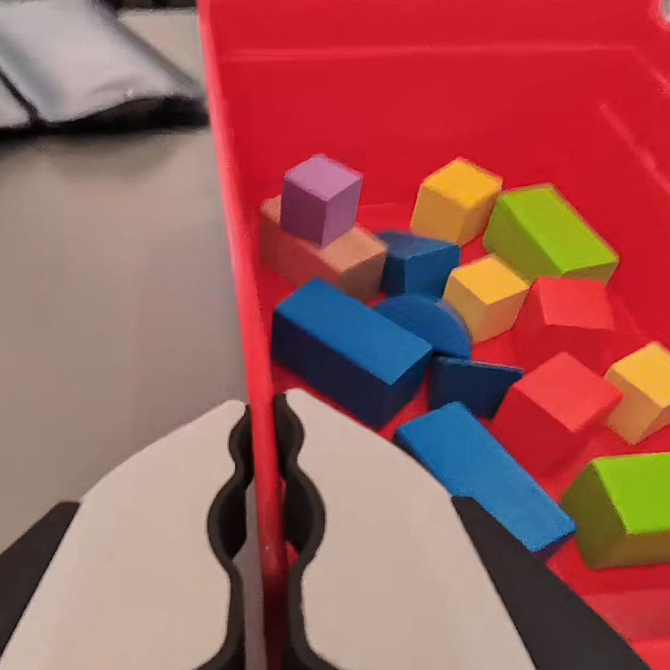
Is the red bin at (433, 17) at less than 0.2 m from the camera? No.
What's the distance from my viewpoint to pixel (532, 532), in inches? Around 7.3 in.
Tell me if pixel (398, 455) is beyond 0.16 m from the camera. No.
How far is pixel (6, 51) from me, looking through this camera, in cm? Around 42.9 cm.
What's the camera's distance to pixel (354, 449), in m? Around 0.105 m.
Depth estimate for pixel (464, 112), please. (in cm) Around 34.3 cm.
